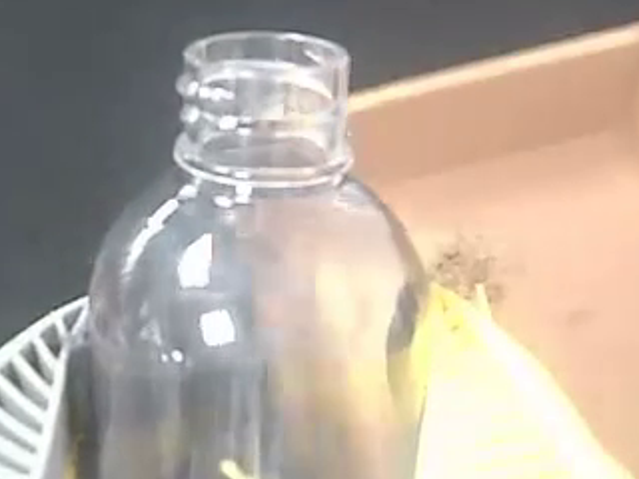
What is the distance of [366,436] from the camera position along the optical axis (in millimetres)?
105

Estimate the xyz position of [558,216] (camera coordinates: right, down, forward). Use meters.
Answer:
(0.088, -0.009, 0.348)

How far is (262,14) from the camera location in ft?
1.31

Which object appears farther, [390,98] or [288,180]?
[390,98]

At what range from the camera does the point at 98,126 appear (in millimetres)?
369

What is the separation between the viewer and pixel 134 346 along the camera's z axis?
103mm

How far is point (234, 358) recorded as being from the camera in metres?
0.10

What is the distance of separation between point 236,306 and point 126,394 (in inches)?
0.68

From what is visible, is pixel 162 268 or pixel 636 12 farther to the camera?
pixel 636 12

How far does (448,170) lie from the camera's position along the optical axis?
358mm

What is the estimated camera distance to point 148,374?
10.2cm

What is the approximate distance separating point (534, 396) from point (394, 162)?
0.810ft

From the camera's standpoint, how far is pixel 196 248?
3.97 inches

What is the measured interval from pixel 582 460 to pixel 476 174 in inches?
10.59

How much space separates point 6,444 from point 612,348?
0.26 m

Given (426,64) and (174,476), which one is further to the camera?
(426,64)

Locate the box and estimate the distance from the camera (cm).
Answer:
[612, 250], 34.2 cm

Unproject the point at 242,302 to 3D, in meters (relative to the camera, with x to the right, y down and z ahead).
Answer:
(-0.008, 0.007, 0.099)

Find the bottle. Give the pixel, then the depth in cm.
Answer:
(252, 268), 10.0 cm
